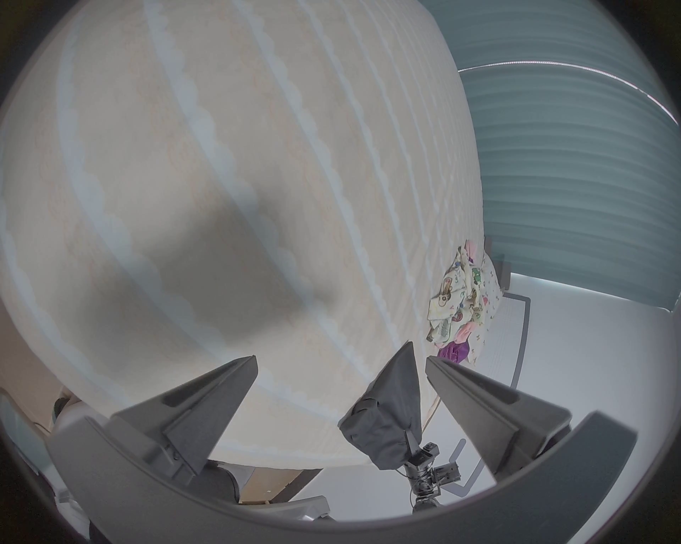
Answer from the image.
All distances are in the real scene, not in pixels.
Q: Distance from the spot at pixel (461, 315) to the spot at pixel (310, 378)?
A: Best guess: 423 millimetres.
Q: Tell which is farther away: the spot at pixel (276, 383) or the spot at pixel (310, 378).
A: The spot at pixel (310, 378), it's more distant.
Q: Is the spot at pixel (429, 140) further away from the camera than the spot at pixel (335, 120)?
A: yes
